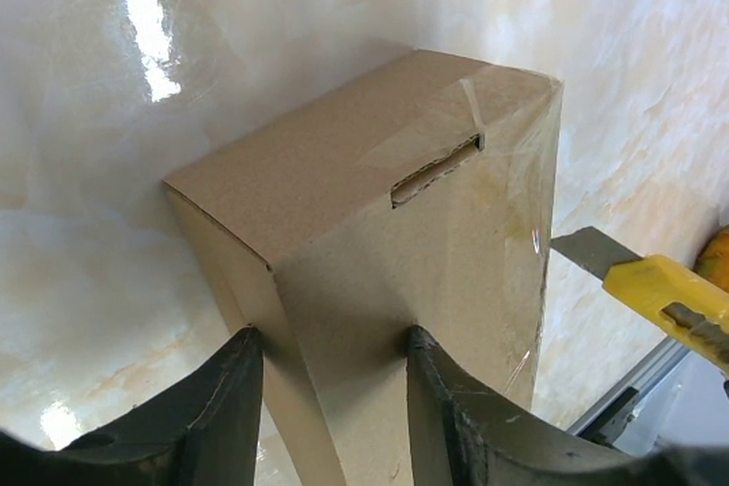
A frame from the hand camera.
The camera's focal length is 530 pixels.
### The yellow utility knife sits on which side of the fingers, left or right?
right

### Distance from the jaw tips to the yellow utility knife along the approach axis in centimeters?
~1.0 cm

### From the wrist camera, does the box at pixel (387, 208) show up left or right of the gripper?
right

